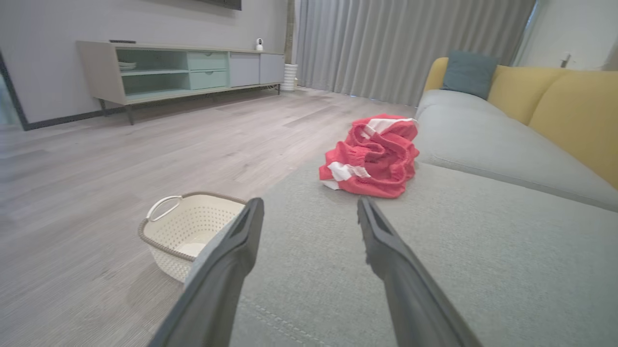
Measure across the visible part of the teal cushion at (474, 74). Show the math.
Physical size ≈ 43.4 cm
Edges: (447, 68), (491, 79)
Size in the image = √((491 - 447)² + (79 - 68)²) = 45 px
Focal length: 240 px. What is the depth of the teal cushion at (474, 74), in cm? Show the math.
Depth = focal length × physical size / size in the image = 240 × 43.4 / 45 = 231.5 cm
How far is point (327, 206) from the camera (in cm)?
34.2
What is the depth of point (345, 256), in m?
0.27
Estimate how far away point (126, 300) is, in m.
0.57
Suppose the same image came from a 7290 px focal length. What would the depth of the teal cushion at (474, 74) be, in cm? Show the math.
Depth = focal length × physical size / size in the image = 7290 × 43.4 / 45 = 7030.8 cm
